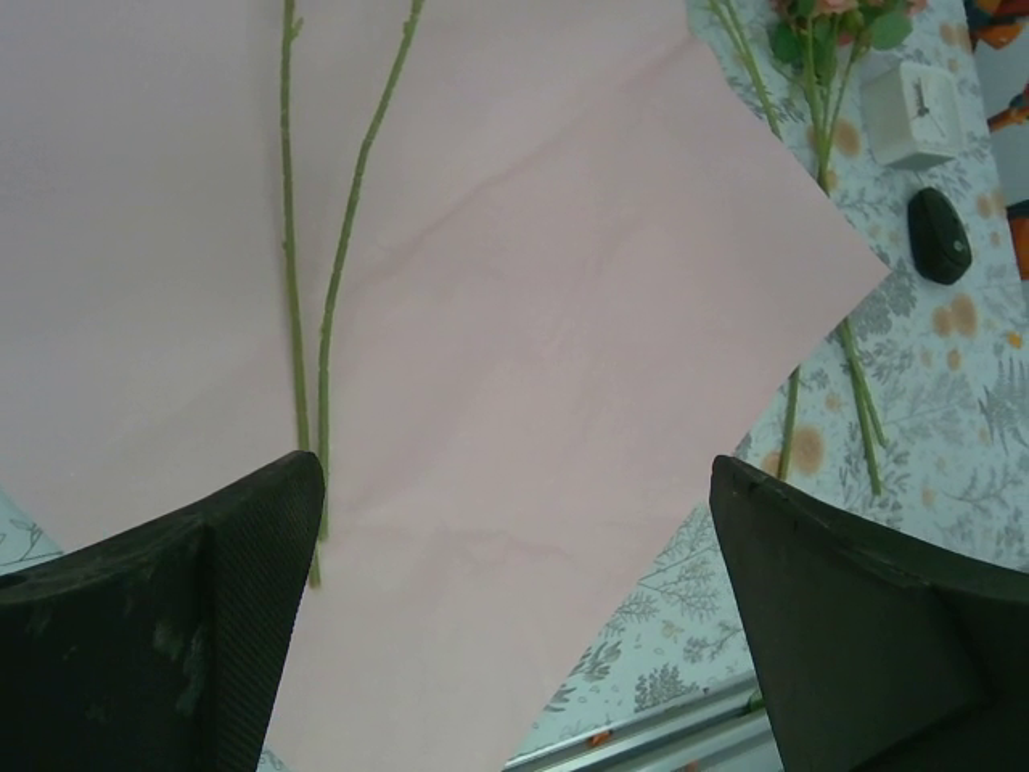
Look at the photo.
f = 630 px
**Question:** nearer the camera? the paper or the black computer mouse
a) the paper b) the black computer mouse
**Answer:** a) the paper

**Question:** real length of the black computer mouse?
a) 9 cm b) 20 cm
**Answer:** a) 9 cm

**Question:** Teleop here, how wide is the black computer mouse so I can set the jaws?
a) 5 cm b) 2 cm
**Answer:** a) 5 cm

